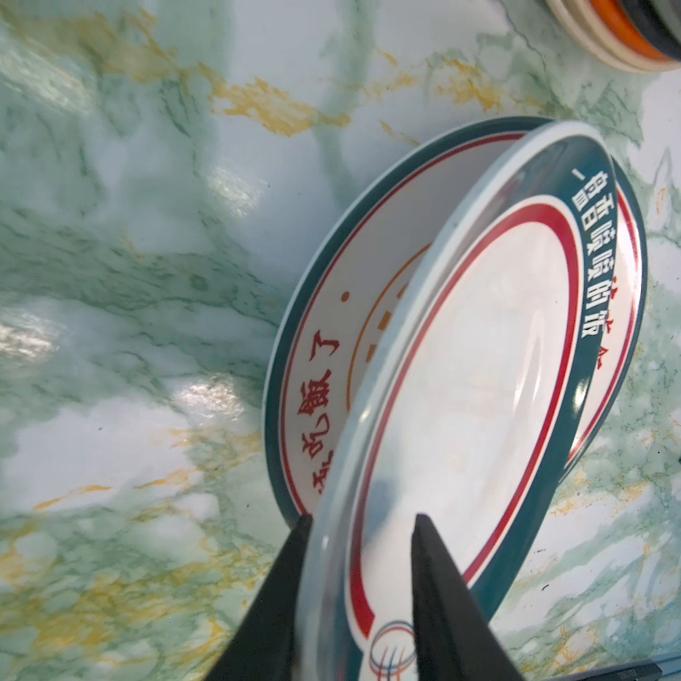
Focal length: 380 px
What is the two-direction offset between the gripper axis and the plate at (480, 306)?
right 1.6 inches, up 1.4 inches
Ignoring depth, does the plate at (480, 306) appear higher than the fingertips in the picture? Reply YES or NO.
YES
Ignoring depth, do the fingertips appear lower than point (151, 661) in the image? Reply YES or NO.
NO
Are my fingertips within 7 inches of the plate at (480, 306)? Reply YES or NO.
YES
